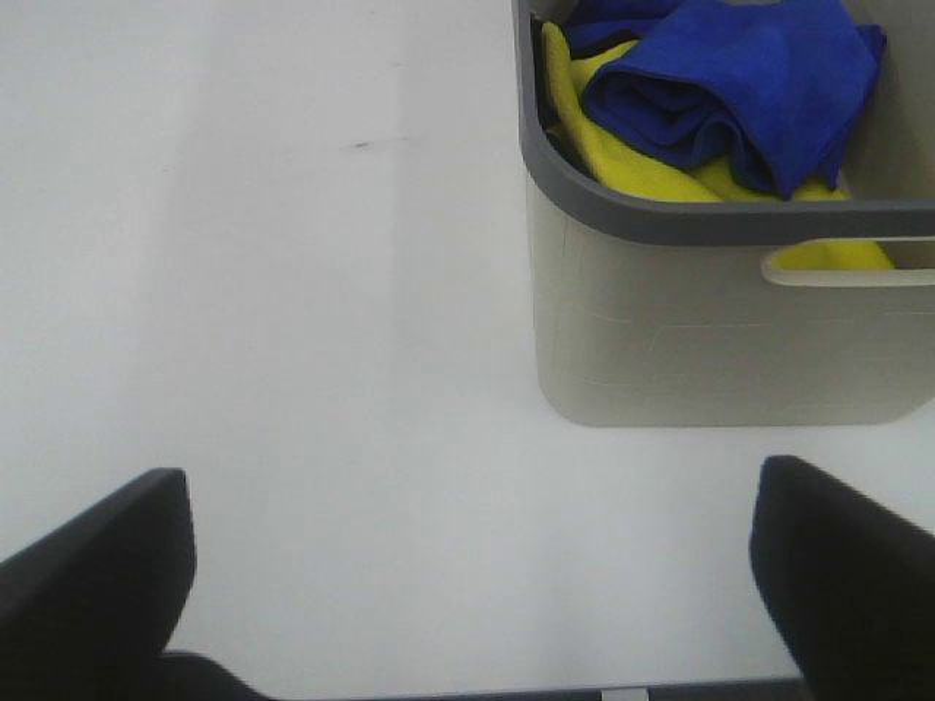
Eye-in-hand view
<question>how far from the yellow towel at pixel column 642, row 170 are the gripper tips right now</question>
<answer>The yellow towel at pixel column 642, row 170 is located 0.31 m from the end effector's fingertips.</answer>
